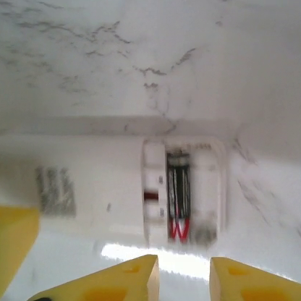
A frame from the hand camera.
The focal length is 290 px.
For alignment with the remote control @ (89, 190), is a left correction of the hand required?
Yes.
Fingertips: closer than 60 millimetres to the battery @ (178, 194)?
Yes.
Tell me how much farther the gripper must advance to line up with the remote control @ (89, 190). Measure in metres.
0.048
